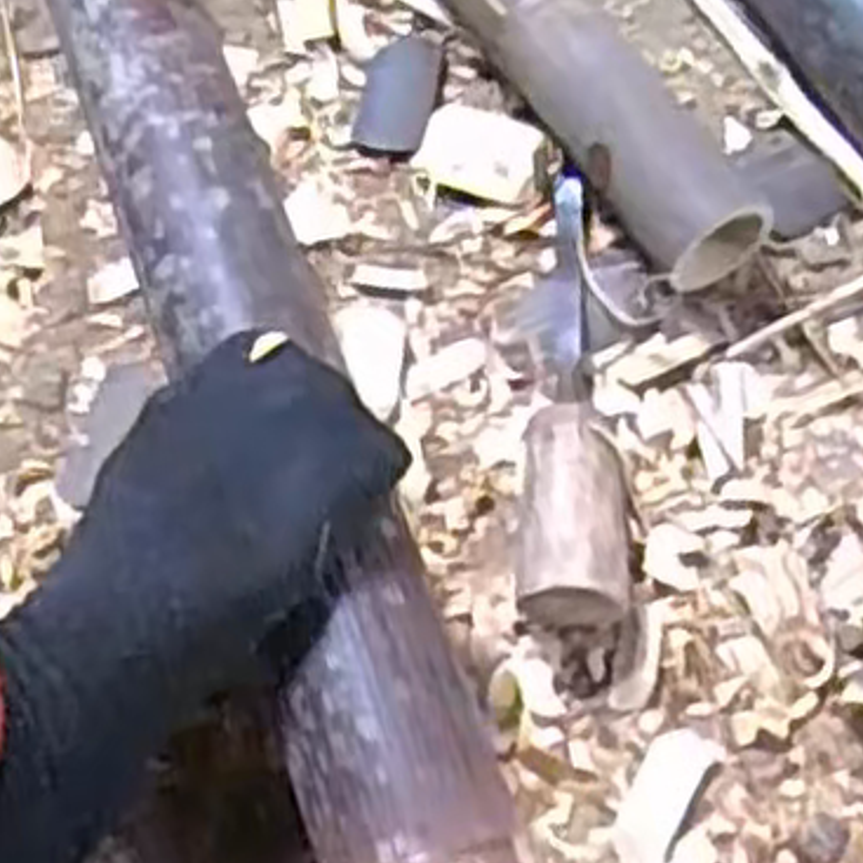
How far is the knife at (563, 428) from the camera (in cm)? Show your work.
Edge pixels: (572, 172), (572, 639)
True size parallel to the image plane ≈ 19.1 cm
Size in pixels = 639 - 172 = 467 px
Focal length ≈ 1610 px
Depth = focal length · true size / size in pixels = 1610 · 19.1 / 467 = 65.8 cm
